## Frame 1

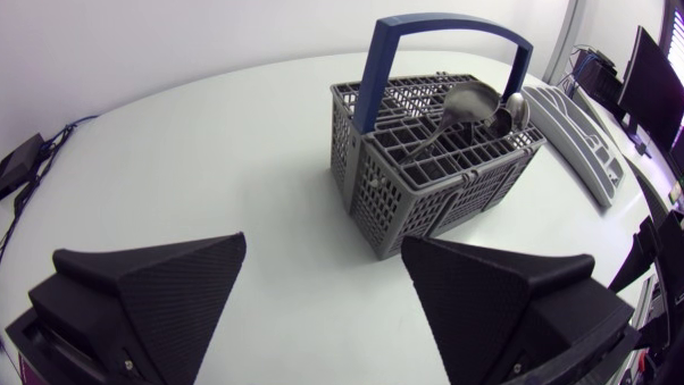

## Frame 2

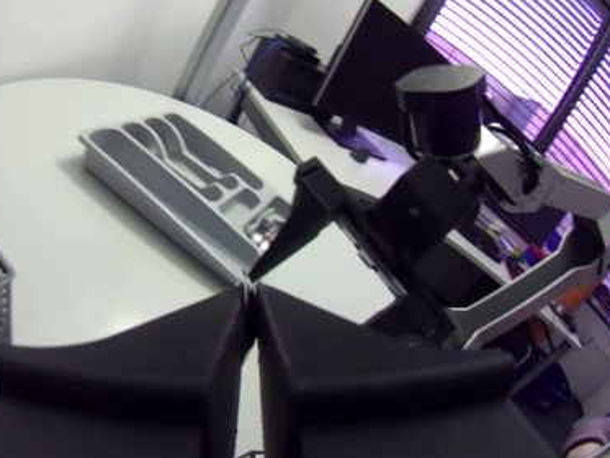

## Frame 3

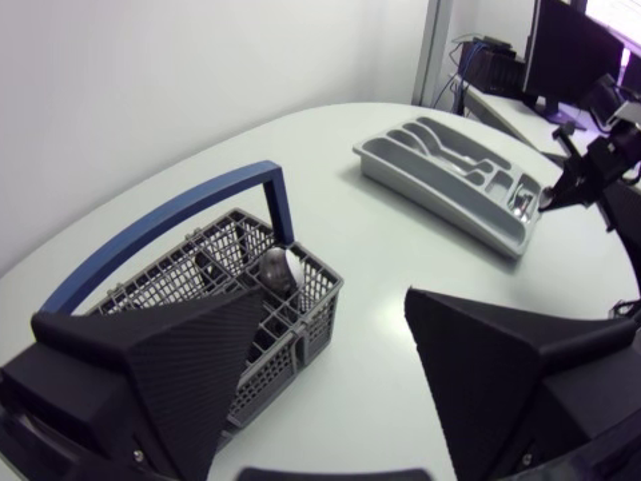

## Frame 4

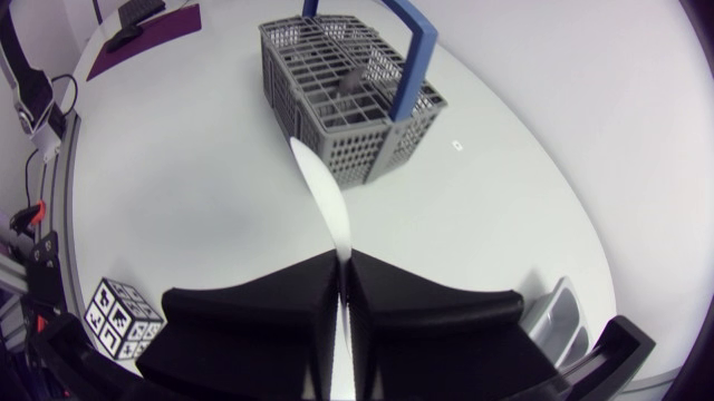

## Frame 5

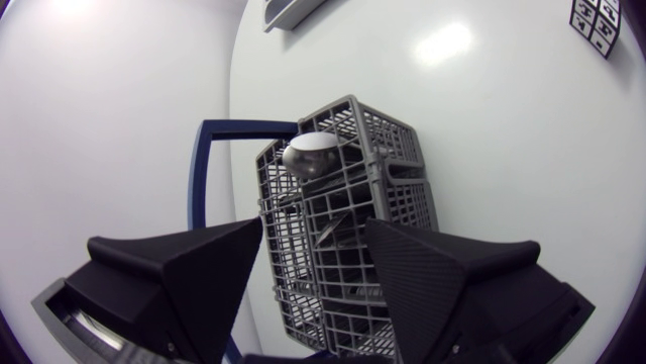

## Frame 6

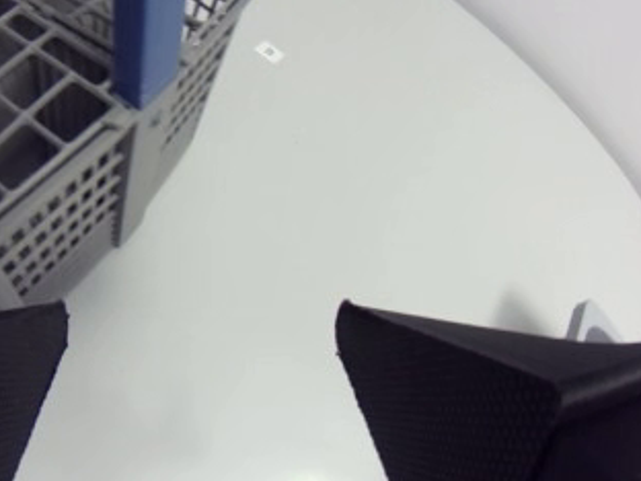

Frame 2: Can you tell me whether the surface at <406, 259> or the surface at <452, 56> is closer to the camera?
surface at <406, 259>
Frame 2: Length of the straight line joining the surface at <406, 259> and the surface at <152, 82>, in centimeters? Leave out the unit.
120.6
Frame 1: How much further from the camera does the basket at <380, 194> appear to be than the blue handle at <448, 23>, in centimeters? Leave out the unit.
7.3
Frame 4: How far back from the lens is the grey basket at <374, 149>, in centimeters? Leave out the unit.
25.0
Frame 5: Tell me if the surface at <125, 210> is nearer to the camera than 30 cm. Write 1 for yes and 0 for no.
0
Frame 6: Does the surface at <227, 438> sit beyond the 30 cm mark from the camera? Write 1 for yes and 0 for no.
0
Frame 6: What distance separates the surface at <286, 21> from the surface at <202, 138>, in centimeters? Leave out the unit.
13.7
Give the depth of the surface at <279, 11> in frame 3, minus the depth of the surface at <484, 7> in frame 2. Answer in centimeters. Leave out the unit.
-125.1
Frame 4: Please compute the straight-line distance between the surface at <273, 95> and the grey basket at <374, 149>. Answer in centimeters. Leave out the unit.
16.7
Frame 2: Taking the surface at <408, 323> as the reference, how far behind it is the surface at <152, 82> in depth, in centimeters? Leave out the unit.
90.4
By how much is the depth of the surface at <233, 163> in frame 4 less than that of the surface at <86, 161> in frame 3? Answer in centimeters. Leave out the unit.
13.8
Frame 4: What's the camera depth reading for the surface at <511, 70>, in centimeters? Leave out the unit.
46.5
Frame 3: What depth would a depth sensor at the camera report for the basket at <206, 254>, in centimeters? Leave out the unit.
27.1
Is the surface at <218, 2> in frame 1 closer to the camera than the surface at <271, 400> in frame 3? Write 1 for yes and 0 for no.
0
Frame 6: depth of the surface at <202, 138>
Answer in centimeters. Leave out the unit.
26.0
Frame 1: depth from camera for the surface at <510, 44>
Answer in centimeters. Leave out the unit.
79.9
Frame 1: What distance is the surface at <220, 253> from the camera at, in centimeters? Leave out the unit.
8.0
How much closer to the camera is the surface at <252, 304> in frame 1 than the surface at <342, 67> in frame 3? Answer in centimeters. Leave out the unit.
62.7
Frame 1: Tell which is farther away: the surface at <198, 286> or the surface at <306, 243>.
surface at <306, 243>
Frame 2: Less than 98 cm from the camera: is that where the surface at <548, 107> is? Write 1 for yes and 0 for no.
0
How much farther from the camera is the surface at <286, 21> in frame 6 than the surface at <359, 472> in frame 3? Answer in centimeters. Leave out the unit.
9.5
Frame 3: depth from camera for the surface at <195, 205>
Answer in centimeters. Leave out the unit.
17.6
